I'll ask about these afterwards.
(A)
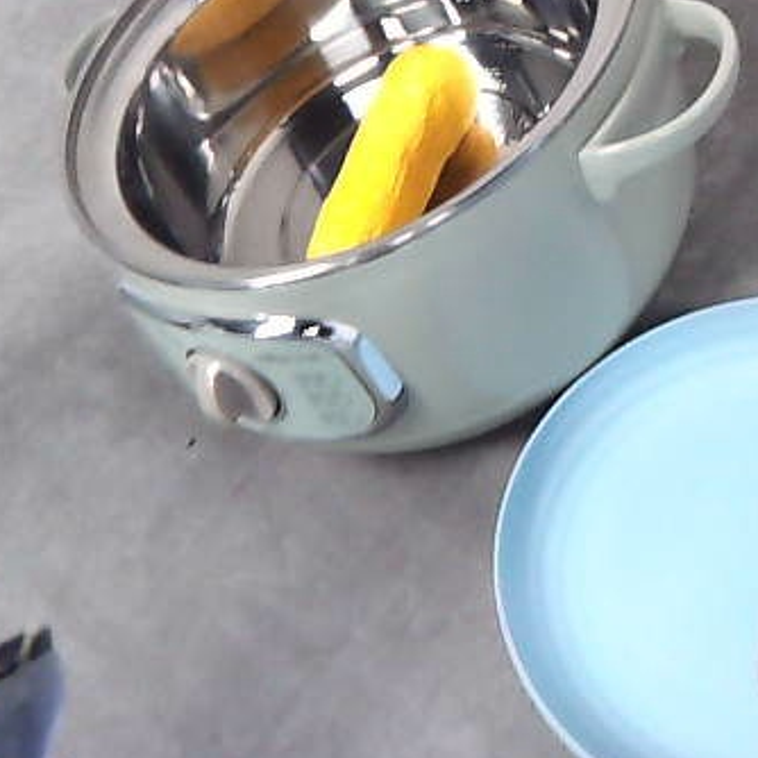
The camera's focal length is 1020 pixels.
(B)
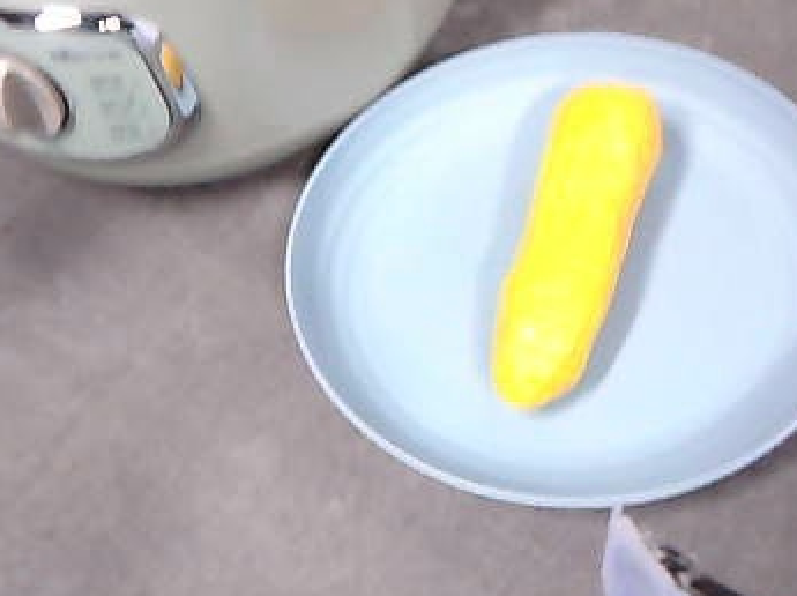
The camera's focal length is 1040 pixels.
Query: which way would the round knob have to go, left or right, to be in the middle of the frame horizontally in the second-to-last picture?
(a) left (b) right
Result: (b)
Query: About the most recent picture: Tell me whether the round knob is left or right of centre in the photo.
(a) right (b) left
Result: (b)
